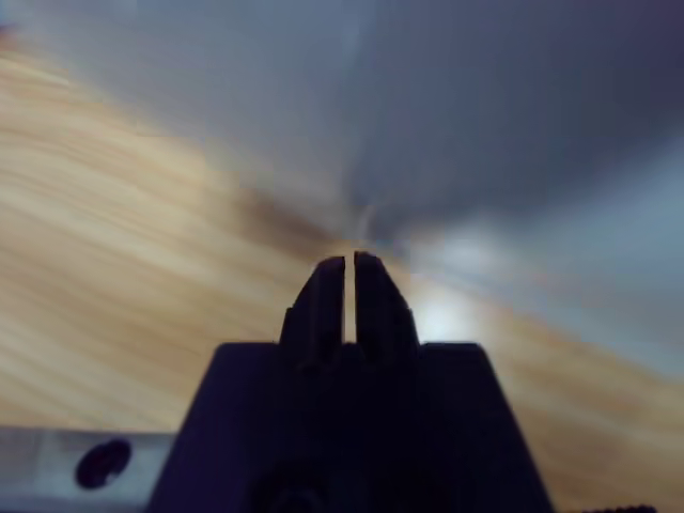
From the lens, point (202,96) is about 20 centimeters away.
From point (65,410) to point (202,96) it is 23 centimeters.
The range from the camera to point (521,73) is 19 centimeters.
The camera is separated from point (166,215) by 21 centimeters.
The z-distance from the camera to point (65,410) is 22 centimeters.
